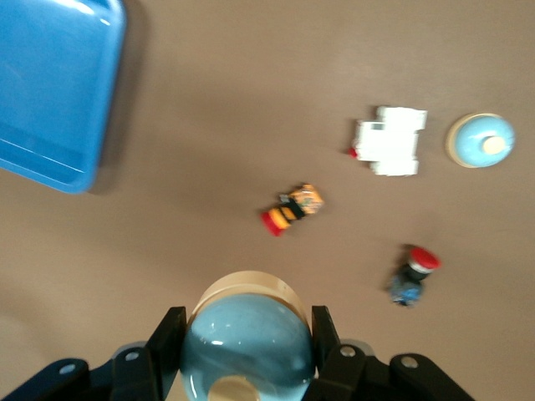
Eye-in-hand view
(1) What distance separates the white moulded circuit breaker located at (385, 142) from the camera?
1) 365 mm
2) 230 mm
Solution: 1
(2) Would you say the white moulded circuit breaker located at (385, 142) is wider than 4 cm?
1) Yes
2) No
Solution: 1
